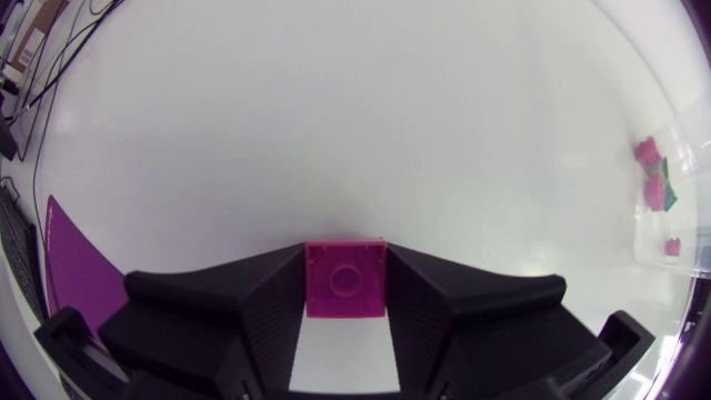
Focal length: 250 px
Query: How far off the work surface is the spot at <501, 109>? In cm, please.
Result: Its height is 0.0 cm.
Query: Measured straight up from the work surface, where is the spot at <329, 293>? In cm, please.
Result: Its height is 2.6 cm.
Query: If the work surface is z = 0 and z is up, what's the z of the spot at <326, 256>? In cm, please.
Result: Its height is 2.7 cm.
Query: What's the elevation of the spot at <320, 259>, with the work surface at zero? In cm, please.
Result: Its height is 2.7 cm.
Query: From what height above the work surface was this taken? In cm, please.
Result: The camera is at 12.8 cm.
